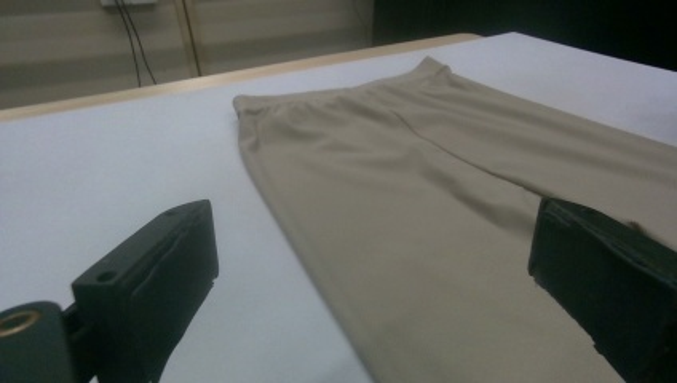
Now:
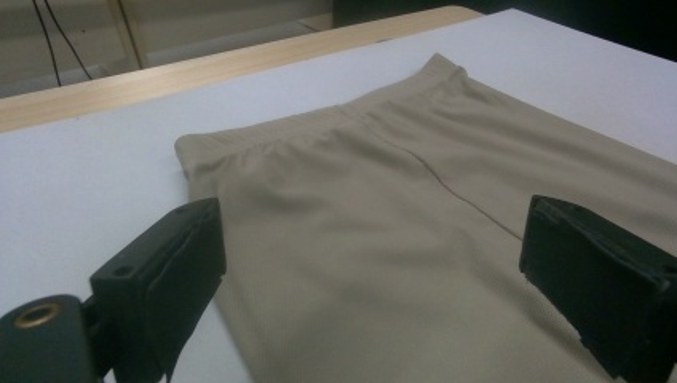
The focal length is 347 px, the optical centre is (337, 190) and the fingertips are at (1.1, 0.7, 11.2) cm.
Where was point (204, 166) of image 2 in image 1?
[249, 111]
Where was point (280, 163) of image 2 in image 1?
[299, 113]
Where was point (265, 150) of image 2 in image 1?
[290, 105]
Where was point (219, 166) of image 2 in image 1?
[259, 113]
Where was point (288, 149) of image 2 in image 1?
[305, 106]
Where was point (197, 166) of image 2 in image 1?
[245, 109]
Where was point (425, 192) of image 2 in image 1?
[400, 135]
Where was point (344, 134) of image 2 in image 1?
[345, 100]
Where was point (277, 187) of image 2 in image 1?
[296, 125]
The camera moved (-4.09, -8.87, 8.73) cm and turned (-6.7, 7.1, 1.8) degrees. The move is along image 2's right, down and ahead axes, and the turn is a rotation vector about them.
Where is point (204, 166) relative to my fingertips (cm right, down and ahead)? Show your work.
Match in image 1: (249, 111)
Lens distortion: small
Without the rotation = (249, 111) rotated by (6.7, -7.1, -1.8) degrees = (194, 66)
Disparity in y = 66 - 166 = -100 px
Pixels from centre = 66 - 190 = -124 px
Depth = (focal length * move down - pixels from centre * move ahead) / disparity = (347 * (-8.87) - (-124) * 8.73) / (-100) = (-3077.89 - (-1082.52)) / (-100) = -1995.37 / (-100) = 20.0 cm
Right of the camera = (x - centre x) * depth / focal length = (204 - 337) * 20.0 / 347 = -7.7 cm
Down from the camera = (y - centre y) * depth / focal length = (166 - 190) * 20.0 / 347 = -1.4 cm
From the fingertips = (right, down, depth) - fingertips = (-7.7, -1.4, 20.0) - (1.1, 0.7, 11.2) = (-8.8, -2.1, 8.8) cm
Is that point where the fingertips would close? no
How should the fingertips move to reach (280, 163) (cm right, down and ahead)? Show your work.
Match in image 1: (299, 113)
Lens distortion: small
Without the rotation = (299, 113) rotated by (6.7, -7.1, -1.8) degrees = (249, 69)
Disparity in y = 69 - 163 = -94 px
Pixels from centre = 69 - 190 = -121 px
Depth = (focal length * move down - pixels from centre * move ahead) / disparity = (347 * (-8.87) - (-121) * 8.73) / (-94) = (-3077.89 - (-1056.33)) / (-94) = -2021.56 / (-94) = 21.5 cm
Right of the camera = (x - centre x) * depth / focal length = (280 - 337) * 21.5 / 347 = -3.5 cm
Down from the camera = (y - centre y) * depth / focal length = (163 - 190) * 21.5 / 347 = -1.7 cm
From the fingertips = (right, down, depth) - fingertips = (-3.5, -1.7, 21.5) - (1.1, 0.7, 11.2) = (-4.6, -2.4, 10.3) cm
Is that point where the fingertips would close? no
